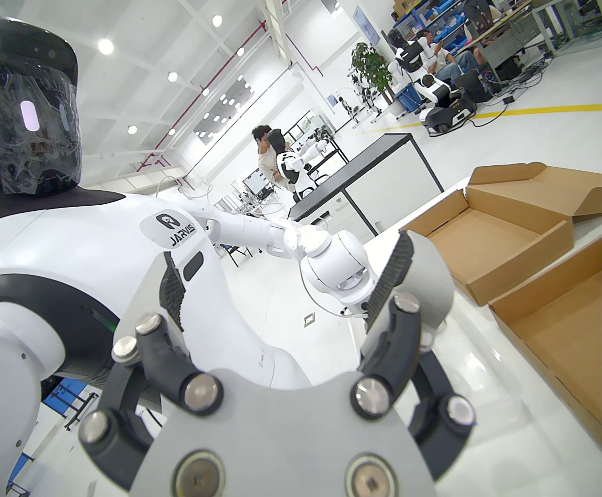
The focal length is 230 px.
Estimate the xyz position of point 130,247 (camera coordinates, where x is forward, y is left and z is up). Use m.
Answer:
(0.278, 0.199, -0.008)

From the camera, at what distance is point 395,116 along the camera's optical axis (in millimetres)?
4324

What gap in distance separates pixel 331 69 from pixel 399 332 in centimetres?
609.2

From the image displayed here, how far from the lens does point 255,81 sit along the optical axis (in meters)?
5.39

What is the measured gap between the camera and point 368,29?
12.473 ft

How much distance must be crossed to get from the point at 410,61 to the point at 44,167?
160.61 inches

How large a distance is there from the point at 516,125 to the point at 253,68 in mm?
5411

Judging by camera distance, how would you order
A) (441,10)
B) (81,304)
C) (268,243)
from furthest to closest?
(441,10)
(268,243)
(81,304)

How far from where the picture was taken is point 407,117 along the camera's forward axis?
4.15 metres

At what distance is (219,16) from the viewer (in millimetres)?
3877

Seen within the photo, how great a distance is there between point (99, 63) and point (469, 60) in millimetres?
5508

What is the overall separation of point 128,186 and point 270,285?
4.54 m

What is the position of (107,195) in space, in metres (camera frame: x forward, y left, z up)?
(0.337, 0.277, 0.070)

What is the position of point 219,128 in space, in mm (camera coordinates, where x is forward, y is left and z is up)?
(5809, 1862, 2923)

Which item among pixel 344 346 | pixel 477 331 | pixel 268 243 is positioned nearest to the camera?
pixel 477 331

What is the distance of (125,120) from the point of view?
14.342 feet

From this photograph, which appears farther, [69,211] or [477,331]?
[477,331]

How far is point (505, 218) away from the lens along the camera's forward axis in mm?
531

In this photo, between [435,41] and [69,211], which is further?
[435,41]

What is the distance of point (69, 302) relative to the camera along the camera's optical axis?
0.22 meters

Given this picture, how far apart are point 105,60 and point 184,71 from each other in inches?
65.91

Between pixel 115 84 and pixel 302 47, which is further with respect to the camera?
pixel 302 47

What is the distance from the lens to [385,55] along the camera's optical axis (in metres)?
3.91
